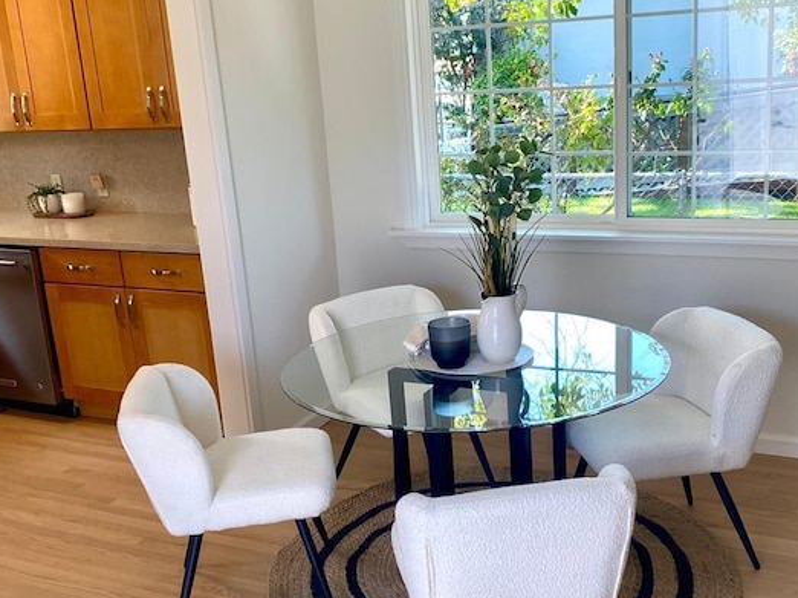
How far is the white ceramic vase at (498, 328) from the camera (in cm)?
263.7
